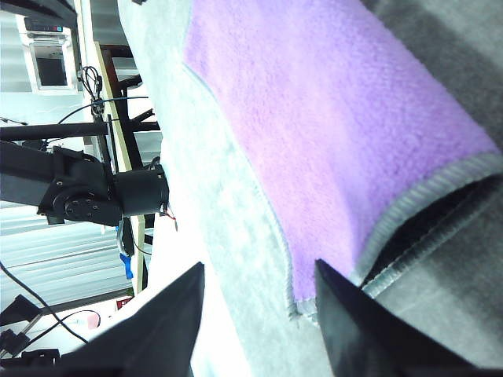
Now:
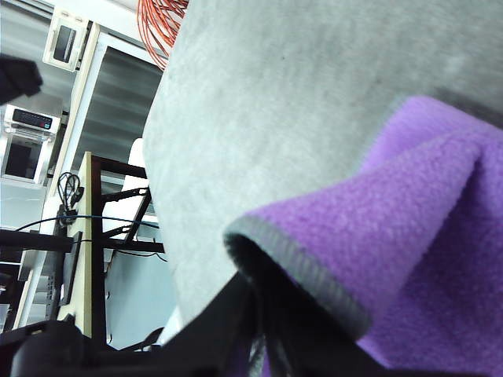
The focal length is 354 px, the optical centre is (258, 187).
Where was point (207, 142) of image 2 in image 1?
out of view
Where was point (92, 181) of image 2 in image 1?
[106, 68]
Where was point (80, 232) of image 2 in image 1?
[109, 114]
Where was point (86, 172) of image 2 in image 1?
[98, 61]
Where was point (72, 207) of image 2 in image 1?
[98, 96]
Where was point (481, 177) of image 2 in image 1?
out of view
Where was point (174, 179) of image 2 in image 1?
[139, 33]
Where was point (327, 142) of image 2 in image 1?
out of view
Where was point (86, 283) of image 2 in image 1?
[123, 153]
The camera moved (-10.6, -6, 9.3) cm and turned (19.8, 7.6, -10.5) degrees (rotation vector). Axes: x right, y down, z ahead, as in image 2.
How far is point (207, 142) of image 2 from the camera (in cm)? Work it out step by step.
Match in image 1: out of view, so can't triangulate
Depth by eye ≈ 36.8 cm
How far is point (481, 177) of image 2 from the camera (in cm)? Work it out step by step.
Match in image 1: out of view, so can't triangulate
Depth by eye ≈ 11.9 cm
